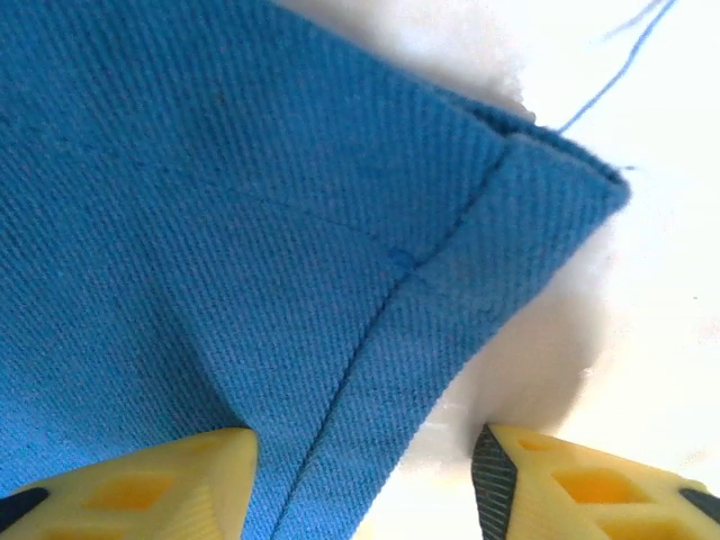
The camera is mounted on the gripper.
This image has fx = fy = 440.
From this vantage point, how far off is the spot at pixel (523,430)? 3.3 inches
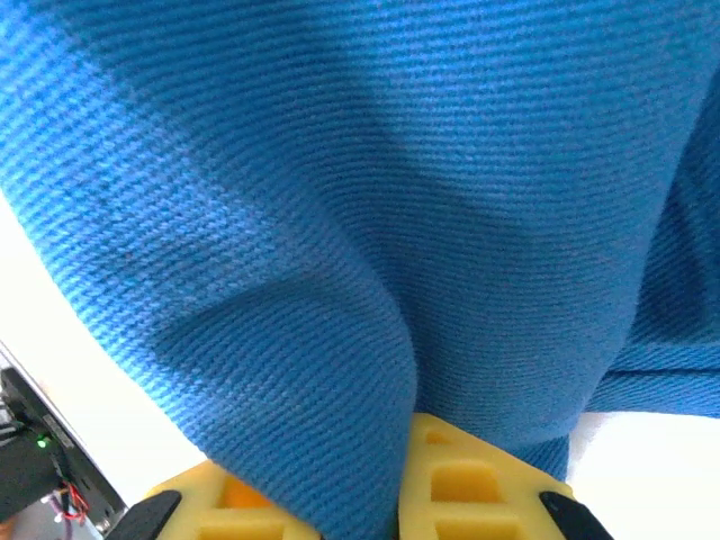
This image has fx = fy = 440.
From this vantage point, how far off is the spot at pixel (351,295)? 2.5 inches
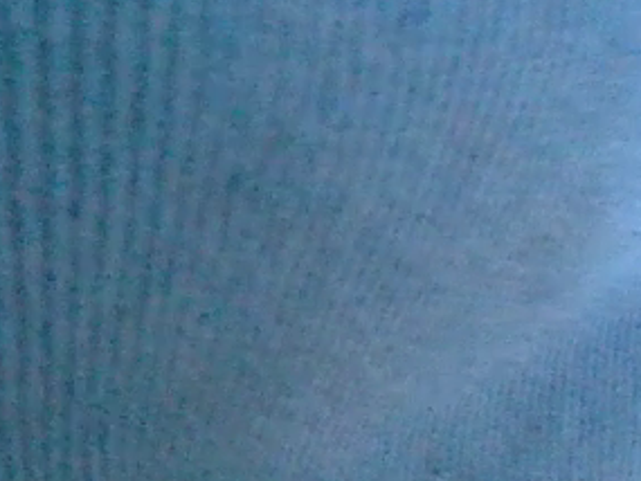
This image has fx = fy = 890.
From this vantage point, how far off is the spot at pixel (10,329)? 2.4 inches
